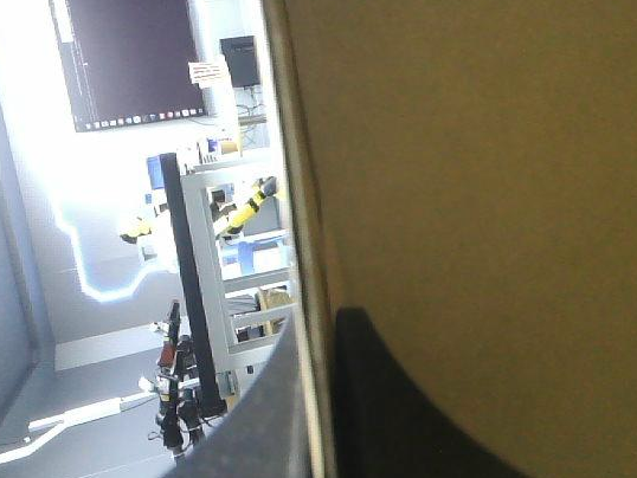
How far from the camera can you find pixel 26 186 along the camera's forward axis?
516.2 cm

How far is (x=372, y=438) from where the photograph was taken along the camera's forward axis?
2.93 inches

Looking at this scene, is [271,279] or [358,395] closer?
[358,395]

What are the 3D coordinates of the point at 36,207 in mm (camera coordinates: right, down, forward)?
(-2483, -282, 5212)

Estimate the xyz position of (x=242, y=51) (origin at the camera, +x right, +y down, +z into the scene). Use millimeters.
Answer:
(-686, -1689, 5172)

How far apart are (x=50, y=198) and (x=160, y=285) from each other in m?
1.245

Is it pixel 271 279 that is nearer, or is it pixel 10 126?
pixel 271 279

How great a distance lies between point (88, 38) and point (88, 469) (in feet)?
11.186

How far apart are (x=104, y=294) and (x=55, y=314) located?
0.457 meters

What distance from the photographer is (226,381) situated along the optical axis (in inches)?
75.08

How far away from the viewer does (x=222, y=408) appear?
6.199ft

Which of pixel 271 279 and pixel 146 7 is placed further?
pixel 146 7

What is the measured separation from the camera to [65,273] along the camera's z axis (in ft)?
17.643

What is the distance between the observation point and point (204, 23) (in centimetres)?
524.8

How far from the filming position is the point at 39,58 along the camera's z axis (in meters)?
5.001

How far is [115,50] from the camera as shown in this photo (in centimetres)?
505.4

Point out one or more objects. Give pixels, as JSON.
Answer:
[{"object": "board", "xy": [494, 156]}]

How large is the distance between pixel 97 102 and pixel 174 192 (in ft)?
12.628
